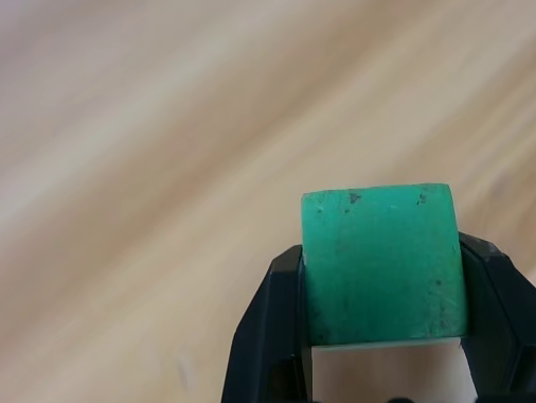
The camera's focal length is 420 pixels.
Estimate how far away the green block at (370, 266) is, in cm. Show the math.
Physical span ≈ 3.8 cm
Opposite edges: (305, 271), (460, 260)
Apparent span = √((460 - 305)² + (271 - 260)²) = 155 px
Depth = focal length × physical span / apparent span = 420 × 3.8 / 155 = 10.3 cm
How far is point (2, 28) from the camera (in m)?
0.281
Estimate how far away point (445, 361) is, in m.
0.159
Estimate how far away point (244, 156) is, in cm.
21.1
